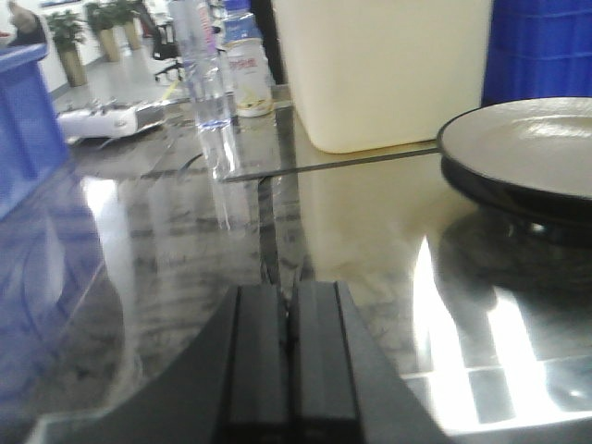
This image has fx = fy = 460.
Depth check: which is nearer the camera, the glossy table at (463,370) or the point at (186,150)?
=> The glossy table at (463,370)
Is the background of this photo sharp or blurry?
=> The background is blurry, with the far objects looking soft.
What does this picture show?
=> It shows a gripper's view across a shiny tabletop holding bottles, a big cream-colored container and a round, dark-rimmed object.
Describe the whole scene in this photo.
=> A dark gripper reaches in from the bottom edge over a shiny, reflective surface. A large cream-colored container and a round, flat object with a dark rim stand toward the right, with bottles near the back and blue objects at both sides. Some potted plants are visible in the blurry background.
